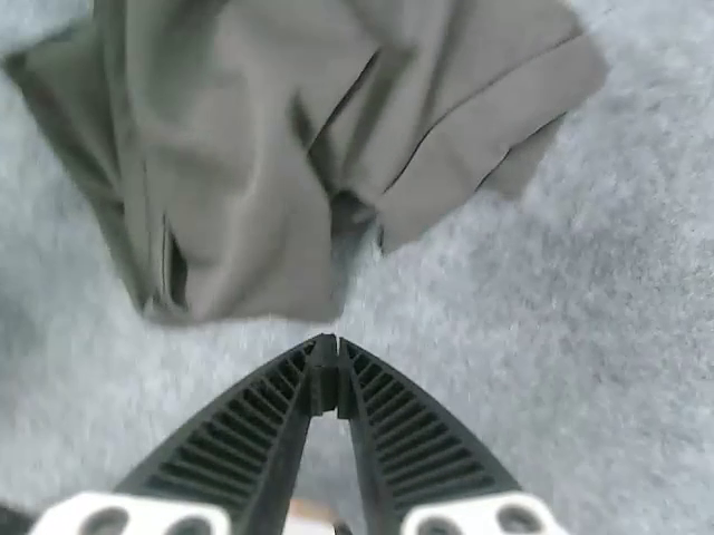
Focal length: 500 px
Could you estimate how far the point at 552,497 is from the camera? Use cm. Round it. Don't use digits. Twenty-six centimetres
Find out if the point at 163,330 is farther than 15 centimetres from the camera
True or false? True
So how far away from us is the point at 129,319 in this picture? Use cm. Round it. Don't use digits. Twenty-four centimetres
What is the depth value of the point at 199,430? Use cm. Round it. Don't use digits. Nine centimetres
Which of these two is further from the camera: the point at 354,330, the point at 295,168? The point at 354,330
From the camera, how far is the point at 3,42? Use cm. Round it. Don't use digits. Twenty-two centimetres
